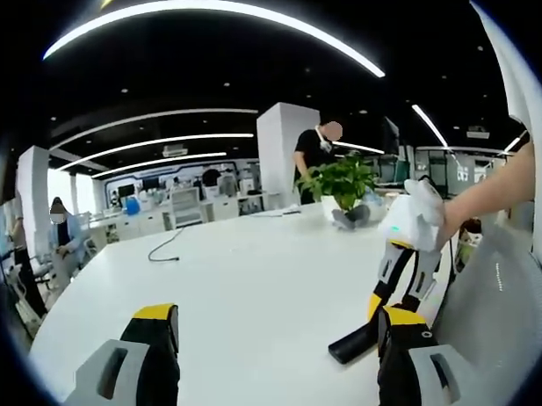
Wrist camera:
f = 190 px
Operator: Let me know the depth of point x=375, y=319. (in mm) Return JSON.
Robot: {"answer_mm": 199}
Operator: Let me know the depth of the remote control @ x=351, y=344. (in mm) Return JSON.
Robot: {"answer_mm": 170}
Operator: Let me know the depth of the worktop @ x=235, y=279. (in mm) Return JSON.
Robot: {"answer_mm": 415}
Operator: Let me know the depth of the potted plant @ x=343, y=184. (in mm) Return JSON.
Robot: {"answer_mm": 763}
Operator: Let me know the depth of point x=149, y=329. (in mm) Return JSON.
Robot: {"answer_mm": 62}
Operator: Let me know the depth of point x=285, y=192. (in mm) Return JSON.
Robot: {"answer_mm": 3158}
